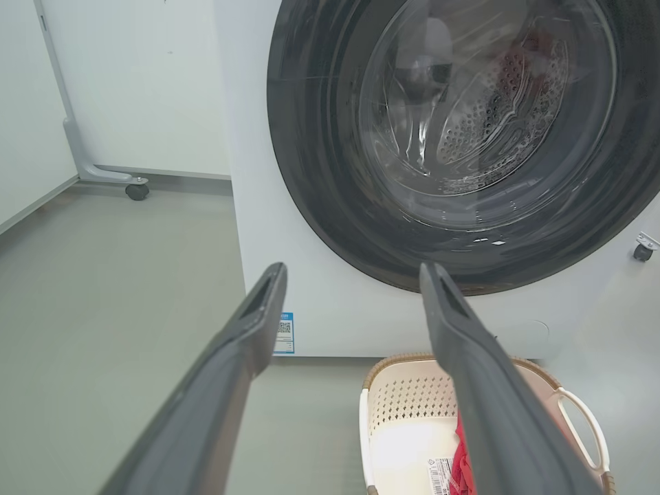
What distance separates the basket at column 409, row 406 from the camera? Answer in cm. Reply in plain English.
The basket at column 409, row 406 sits about 51.6 cm away.
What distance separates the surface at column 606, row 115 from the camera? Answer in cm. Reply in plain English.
The surface at column 606, row 115 sits about 34.5 cm away.
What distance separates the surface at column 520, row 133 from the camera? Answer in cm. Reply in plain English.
The surface at column 520, row 133 sits about 40.4 cm away.
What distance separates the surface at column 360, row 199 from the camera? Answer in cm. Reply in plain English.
The surface at column 360, row 199 sits about 40.0 cm away.
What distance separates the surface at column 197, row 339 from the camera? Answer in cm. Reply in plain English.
The surface at column 197, row 339 sits about 63.0 cm away.
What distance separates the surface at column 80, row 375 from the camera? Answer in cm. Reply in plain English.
The surface at column 80, row 375 sits about 56.4 cm away.
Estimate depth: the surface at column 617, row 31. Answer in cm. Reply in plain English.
Maybe 29.7 cm.
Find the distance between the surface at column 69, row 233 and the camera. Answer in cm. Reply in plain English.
I'd estimate 86.2 cm.
